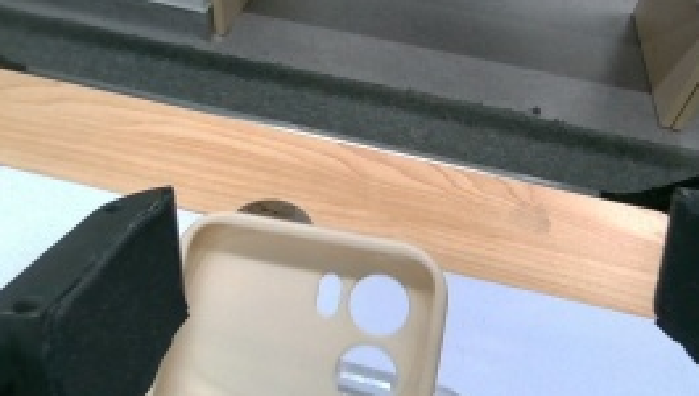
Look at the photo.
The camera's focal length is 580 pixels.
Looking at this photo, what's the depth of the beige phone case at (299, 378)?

17.1 centimetres.

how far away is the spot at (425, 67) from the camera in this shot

150.1 centimetres.

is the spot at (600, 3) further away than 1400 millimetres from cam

Yes.

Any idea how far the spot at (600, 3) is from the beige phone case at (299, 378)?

194.4 centimetres.

